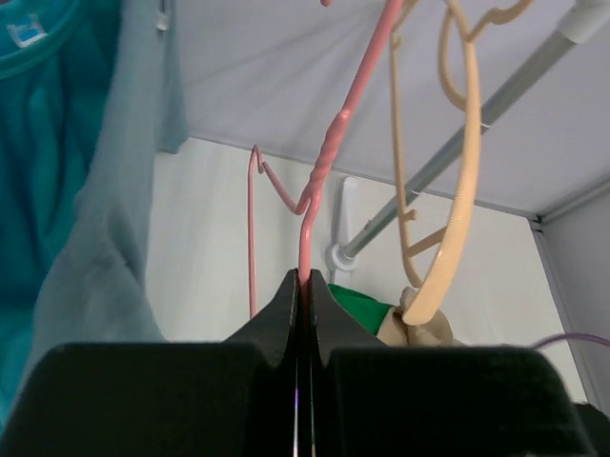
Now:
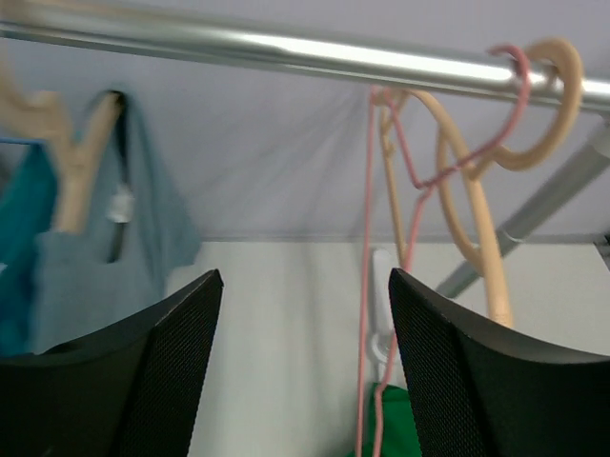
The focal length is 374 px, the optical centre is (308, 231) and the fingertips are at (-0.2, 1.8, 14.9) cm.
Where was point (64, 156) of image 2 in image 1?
out of view
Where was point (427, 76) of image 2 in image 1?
out of view
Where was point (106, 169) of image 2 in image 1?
out of view
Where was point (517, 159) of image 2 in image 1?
[504, 14]
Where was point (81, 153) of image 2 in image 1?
out of view
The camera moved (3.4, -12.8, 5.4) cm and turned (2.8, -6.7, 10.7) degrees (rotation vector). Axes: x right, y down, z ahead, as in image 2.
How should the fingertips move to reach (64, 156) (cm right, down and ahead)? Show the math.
In image 1: out of view, so can't triangulate
Depth by eye ~ 20.4 cm
Right of the camera ~ -13.5 cm
Down from the camera ~ -4.2 cm
From the fingertips = (right, down, depth) - fingertips = (-13.5, -4.2, 20.4) - (-0.2, 1.8, 14.9) = (-13.3, -6.0, 5.5) cm
Is that point where the fingertips would close? no
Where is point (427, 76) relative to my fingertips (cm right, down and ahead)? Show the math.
In image 1: out of view, so can't triangulate
Depth by eye ~ 17.1 cm
Right of the camera = (x - centre x) * depth / focal length = (427 - 308) * 17.1 / 374 = 5.4 cm
Down from the camera = (y - centre y) * depth / focal length = (76 - 231) * 17.1 / 374 = -7.1 cm
From the fingertips = (right, down, depth) - fingertips = (5.4, -7.1, 17.1) - (-0.2, 1.8, 14.9) = (5.6, -8.9, 2.2) cm
Is that point where the fingertips would close? no
